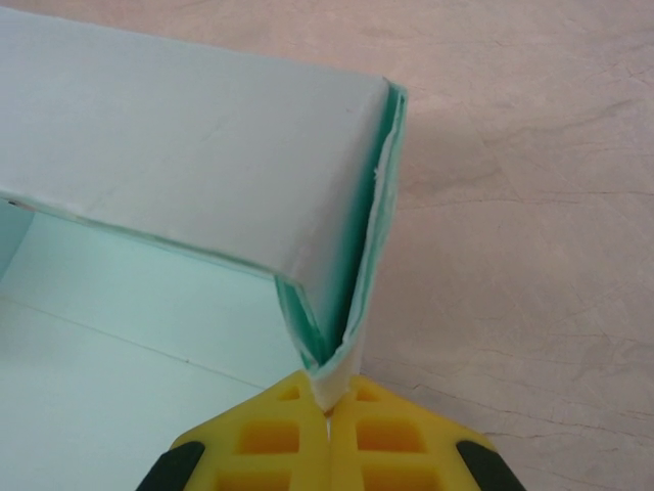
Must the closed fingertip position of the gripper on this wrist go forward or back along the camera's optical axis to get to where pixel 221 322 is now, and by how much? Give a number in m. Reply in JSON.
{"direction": "forward", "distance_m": 0.063}

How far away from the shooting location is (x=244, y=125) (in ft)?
0.27

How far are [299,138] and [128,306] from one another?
11.9 cm

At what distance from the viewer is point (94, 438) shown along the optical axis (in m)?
0.15

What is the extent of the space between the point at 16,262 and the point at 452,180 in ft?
0.75

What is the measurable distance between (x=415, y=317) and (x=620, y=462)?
10.4 cm

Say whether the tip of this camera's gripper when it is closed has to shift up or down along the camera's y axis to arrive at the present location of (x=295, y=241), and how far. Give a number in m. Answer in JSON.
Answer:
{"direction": "up", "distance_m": 0.036}

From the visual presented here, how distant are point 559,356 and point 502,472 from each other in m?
0.17

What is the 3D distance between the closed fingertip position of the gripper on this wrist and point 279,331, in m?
0.06

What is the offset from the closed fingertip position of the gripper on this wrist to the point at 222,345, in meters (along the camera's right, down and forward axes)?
(-0.040, 0.003, 0.061)

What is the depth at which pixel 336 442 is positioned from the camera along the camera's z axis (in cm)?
6.3

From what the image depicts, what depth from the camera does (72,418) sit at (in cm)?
15.2

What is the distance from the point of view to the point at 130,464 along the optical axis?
14.8 cm

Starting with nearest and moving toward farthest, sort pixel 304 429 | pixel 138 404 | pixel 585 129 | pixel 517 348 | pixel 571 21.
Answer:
1. pixel 304 429
2. pixel 138 404
3. pixel 517 348
4. pixel 585 129
5. pixel 571 21

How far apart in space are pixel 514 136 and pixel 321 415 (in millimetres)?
240

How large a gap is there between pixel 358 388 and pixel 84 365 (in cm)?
12.6

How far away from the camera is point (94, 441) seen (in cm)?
15.0

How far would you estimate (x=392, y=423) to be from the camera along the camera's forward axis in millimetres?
71

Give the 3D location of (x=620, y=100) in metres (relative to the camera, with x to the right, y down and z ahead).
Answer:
(0.189, -0.092, 0.252)

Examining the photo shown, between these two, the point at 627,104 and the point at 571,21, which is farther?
the point at 571,21

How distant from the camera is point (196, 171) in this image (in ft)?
0.25

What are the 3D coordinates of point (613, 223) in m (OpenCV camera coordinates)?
(0.159, -0.013, 0.217)

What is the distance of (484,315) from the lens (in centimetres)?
20.7

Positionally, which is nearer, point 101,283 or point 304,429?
point 304,429

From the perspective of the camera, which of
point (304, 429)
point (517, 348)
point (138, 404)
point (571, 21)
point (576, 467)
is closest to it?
point (304, 429)

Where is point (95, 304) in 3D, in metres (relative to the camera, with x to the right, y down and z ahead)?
(-0.092, 0.023, 0.161)

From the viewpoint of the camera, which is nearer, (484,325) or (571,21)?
(484,325)
